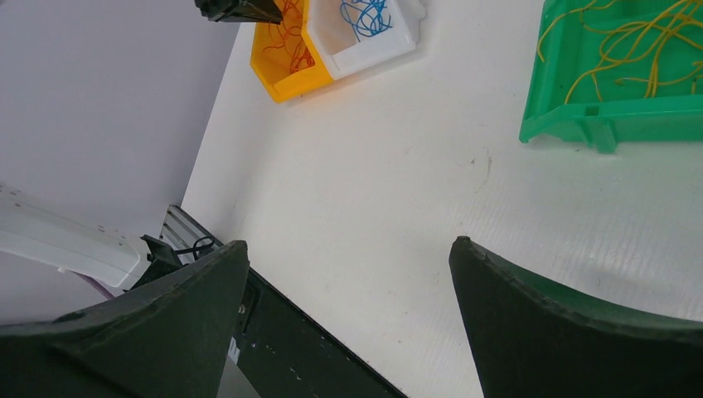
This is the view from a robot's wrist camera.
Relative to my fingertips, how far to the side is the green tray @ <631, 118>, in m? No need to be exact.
Right: 0.16 meters.

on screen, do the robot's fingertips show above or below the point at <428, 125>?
Below.

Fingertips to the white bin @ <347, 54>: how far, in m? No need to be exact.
0.34 meters.

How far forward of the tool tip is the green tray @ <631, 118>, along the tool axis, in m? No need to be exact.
0.08 meters.

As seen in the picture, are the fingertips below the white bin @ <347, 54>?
Yes.

